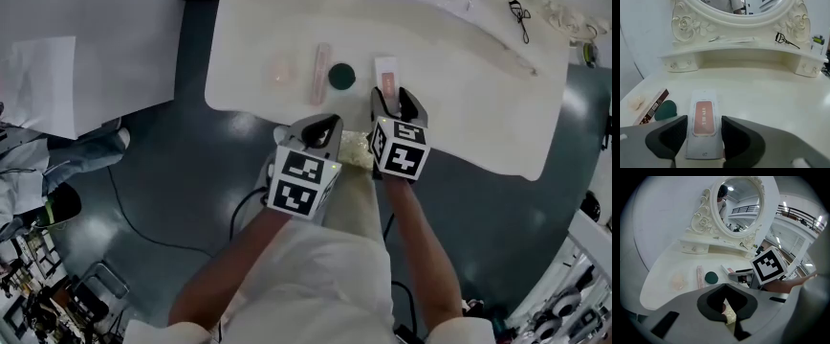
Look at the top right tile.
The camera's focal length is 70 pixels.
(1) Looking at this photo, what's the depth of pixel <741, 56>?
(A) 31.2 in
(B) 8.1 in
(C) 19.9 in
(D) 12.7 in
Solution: D
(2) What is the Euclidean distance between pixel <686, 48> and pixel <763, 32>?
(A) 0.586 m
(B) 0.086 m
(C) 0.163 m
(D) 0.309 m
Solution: D
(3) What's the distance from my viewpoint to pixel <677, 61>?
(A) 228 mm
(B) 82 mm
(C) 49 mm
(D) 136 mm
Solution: A
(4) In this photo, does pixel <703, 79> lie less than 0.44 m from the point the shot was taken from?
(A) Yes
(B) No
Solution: A
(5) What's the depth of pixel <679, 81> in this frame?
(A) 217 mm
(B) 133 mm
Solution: A
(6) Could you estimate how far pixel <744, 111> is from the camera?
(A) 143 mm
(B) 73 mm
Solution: A
